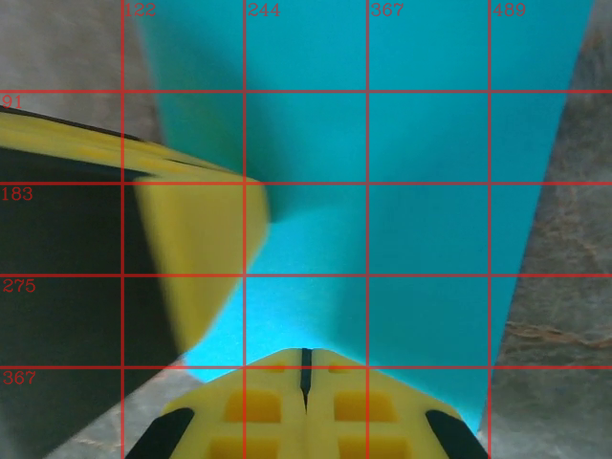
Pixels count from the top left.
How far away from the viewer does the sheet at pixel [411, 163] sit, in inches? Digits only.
3.1
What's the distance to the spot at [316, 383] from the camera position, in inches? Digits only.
2.8
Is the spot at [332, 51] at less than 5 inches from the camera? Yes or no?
yes
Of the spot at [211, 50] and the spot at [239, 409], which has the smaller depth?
spot at [239, 409]
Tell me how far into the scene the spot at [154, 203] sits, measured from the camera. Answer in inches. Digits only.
2.4
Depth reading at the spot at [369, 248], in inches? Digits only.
3.5
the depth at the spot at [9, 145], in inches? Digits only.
2.2
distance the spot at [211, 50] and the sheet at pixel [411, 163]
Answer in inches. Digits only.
2.3
